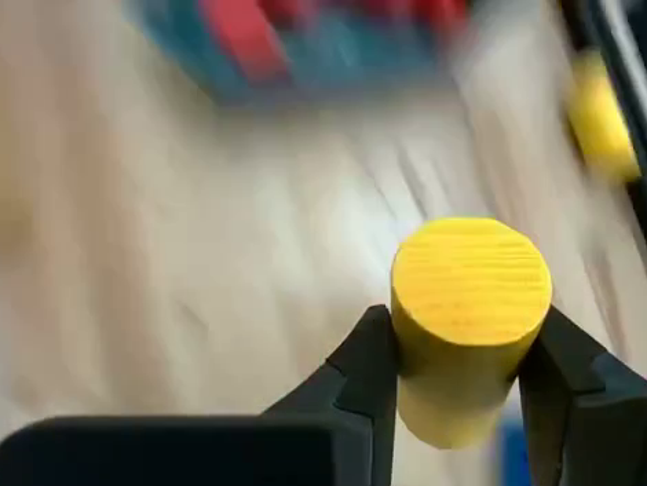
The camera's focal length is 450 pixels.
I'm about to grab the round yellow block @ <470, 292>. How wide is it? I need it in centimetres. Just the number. 2.6
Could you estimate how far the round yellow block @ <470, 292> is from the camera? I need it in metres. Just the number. 0.081
